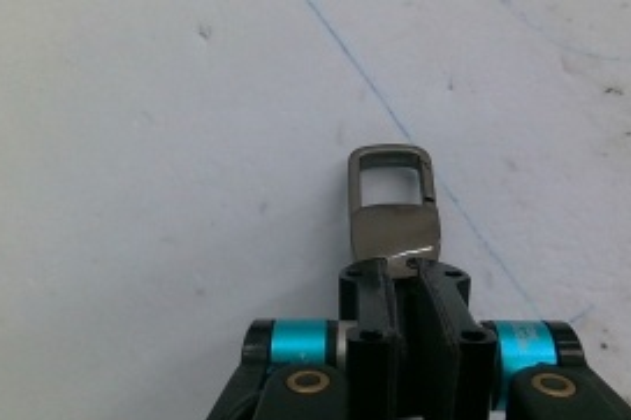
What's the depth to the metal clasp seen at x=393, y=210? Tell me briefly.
Looking through the camera, the metal clasp seen at x=393, y=210 is about 10.2 cm away.
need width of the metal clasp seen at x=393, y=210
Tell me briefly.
The width of the metal clasp seen at x=393, y=210 is 1.7 cm.
